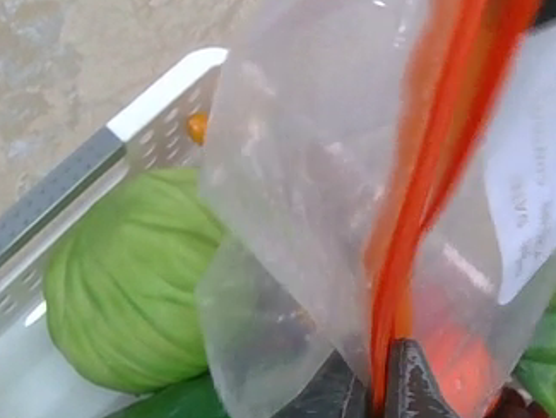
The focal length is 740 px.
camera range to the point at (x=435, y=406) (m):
0.10
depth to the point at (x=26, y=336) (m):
0.37
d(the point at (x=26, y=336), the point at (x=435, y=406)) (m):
0.31
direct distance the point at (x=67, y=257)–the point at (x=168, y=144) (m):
0.07
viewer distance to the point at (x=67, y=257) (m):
0.32
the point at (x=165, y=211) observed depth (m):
0.31
